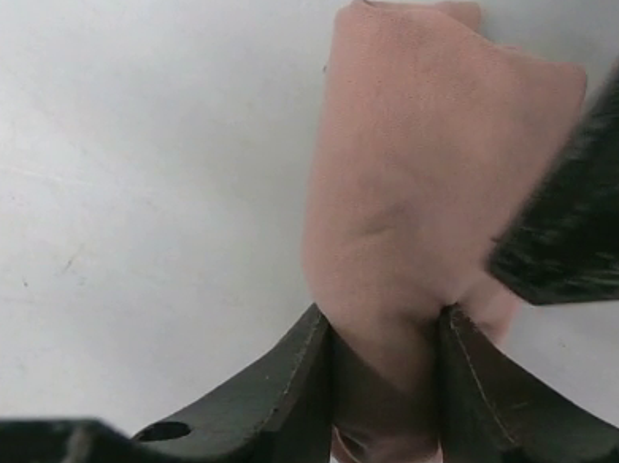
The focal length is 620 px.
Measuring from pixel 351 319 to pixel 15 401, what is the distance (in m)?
0.084

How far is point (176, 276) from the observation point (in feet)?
0.489

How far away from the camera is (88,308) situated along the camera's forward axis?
0.486ft

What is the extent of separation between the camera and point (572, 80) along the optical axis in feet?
0.383

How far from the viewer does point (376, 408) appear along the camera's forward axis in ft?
0.412

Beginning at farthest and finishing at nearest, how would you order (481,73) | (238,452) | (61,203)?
1. (61,203)
2. (481,73)
3. (238,452)

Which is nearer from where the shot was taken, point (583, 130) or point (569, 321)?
point (583, 130)

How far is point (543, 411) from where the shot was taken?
0.255ft

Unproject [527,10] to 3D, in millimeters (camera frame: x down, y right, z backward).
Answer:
(-53, 52, -143)

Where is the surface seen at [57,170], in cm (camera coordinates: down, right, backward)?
(-1.3, -5.3, -13.9)

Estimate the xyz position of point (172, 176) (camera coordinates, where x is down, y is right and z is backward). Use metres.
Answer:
(-0.012, -0.030, -0.143)

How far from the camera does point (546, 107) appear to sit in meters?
0.117

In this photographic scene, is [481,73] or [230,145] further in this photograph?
[230,145]

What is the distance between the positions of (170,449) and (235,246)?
8.4cm

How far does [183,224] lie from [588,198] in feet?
0.299

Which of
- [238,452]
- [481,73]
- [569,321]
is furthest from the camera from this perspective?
[569,321]

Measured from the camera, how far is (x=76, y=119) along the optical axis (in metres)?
0.137

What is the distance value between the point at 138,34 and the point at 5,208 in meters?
0.047

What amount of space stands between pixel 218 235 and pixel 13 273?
0.146ft

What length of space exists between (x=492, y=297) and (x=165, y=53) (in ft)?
0.290

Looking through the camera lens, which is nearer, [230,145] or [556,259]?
[556,259]

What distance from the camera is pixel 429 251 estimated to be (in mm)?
122

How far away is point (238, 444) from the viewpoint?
68 millimetres
